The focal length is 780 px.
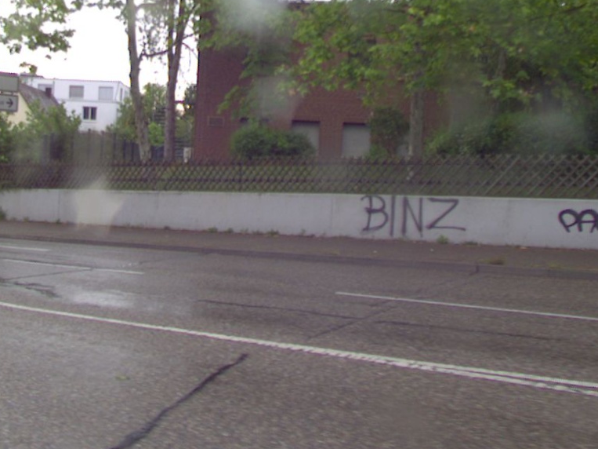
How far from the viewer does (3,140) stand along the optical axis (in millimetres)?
22534

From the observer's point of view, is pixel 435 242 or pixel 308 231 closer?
pixel 435 242

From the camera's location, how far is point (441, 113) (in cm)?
3497

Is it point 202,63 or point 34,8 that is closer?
point 34,8

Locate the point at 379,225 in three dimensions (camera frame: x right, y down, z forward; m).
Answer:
(1.51, 0.00, 15.89)

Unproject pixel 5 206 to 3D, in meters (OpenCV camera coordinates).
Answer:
(-8.10, -0.42, 20.73)

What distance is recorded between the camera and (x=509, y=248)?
14513 mm

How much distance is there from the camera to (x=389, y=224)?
1577 centimetres

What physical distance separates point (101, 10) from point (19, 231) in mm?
6228

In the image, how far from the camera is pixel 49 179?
19893mm

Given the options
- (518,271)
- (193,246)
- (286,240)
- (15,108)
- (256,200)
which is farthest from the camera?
(15,108)

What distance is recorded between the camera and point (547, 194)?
1497 centimetres

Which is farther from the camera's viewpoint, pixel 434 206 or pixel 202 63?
pixel 202 63

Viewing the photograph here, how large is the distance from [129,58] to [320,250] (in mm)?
9407

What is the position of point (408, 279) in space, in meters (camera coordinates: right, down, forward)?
(1.44, 0.71, 11.20)

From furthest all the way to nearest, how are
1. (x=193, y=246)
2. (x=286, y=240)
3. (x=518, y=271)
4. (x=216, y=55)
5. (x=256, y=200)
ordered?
(x=216, y=55) > (x=256, y=200) > (x=286, y=240) > (x=193, y=246) > (x=518, y=271)

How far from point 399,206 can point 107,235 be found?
20.4 feet

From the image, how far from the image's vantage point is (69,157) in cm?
2304

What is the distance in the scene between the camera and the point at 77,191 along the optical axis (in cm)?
1946

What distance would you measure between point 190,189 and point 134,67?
13.7 ft

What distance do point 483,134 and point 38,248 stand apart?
12.2m

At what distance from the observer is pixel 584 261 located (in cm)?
1278

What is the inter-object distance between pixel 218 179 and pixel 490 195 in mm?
7845
